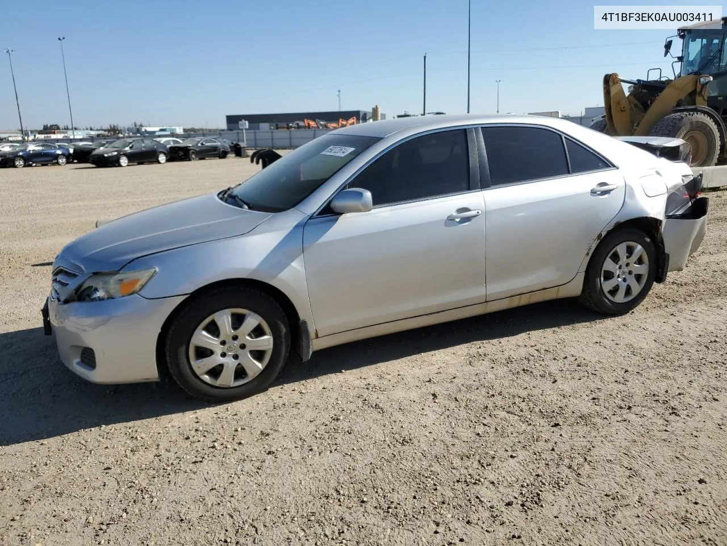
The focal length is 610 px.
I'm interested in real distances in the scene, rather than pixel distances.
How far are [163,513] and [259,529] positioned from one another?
0.48 m

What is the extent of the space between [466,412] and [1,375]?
10.5 ft

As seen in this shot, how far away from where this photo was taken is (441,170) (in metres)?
4.33

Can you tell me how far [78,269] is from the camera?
12.1ft

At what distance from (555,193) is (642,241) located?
954mm

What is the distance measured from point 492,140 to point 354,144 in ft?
3.39

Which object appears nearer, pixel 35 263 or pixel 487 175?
pixel 487 175

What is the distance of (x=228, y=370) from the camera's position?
370 centimetres

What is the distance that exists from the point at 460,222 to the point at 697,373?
6.00ft

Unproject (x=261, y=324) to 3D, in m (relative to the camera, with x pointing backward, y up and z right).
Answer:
(-3.75, -0.32, -0.63)

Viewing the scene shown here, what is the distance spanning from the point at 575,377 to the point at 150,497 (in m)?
2.66

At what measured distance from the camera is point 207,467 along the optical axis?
3.11 meters

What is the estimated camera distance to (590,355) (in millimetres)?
4305

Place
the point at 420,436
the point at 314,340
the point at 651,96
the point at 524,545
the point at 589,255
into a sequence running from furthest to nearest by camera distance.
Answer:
1. the point at 651,96
2. the point at 589,255
3. the point at 314,340
4. the point at 420,436
5. the point at 524,545

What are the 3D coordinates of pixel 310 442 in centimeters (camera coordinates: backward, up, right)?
(-330, -92, -29)

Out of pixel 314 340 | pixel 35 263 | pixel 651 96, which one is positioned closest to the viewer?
pixel 314 340

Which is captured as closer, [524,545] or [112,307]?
[524,545]

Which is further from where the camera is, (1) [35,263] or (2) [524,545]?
(1) [35,263]

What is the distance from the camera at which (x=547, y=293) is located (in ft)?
15.4

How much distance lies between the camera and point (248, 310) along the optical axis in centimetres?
369

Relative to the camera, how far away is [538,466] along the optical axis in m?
2.99

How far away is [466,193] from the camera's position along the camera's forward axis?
14.1 feet

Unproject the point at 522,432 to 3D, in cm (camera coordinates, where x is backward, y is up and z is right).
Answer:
(-331, -87, 87)
